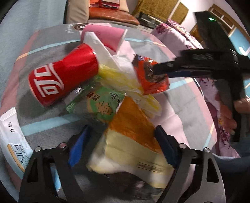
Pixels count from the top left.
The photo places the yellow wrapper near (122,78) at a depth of 143 millimeters.
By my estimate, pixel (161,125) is 159 millimeters from the camera.
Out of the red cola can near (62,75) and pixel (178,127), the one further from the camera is pixel (178,127).
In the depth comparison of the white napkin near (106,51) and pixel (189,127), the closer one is the white napkin near (106,51).
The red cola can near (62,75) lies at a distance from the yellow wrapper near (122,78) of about 86 millimeters.
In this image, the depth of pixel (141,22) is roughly 1224 millimeters.
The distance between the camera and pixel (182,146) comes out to 66 millimeters.
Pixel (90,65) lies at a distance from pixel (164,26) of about 924 millimeters.
